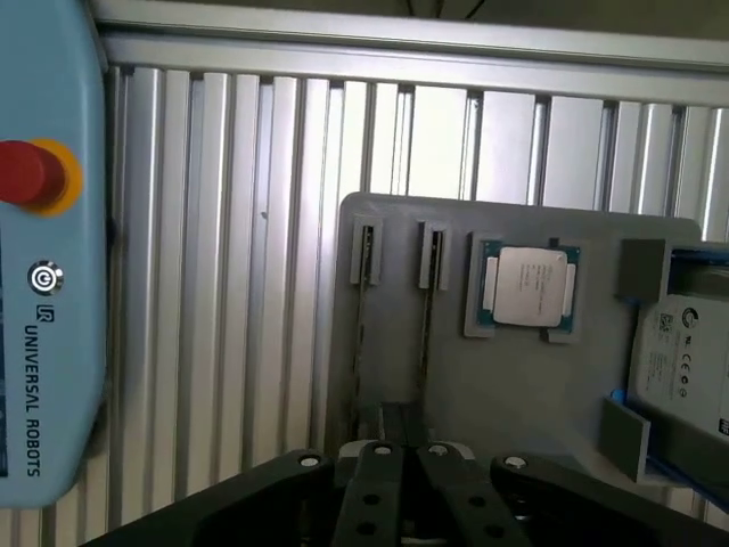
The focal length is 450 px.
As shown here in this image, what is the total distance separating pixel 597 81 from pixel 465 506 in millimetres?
263

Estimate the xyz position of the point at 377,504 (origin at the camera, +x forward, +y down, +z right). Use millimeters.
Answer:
(85, 43, 3)

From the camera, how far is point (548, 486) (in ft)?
0.30

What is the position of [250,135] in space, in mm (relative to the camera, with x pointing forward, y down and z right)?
(261, -84, -66)

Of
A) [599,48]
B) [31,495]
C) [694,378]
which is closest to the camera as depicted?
[694,378]

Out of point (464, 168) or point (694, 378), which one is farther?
point (464, 168)

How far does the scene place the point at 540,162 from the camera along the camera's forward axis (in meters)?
0.26

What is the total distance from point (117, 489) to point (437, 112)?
11.74 inches

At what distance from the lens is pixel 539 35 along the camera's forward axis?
0.25 m

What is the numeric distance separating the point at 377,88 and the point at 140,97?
0.14 m

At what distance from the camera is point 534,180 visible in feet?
0.86

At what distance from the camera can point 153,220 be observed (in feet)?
0.86

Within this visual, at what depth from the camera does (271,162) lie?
262mm

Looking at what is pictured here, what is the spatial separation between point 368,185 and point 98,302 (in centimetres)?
15.8

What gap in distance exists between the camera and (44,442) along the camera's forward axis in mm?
229

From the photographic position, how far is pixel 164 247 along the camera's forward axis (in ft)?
0.87

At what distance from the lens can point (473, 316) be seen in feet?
0.81

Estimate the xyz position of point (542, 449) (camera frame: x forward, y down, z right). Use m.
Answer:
(0.263, 0.101, 0.106)

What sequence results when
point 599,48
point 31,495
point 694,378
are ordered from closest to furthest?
point 694,378
point 31,495
point 599,48

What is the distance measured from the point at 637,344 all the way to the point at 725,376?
0.06 meters

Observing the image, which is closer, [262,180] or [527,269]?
[527,269]
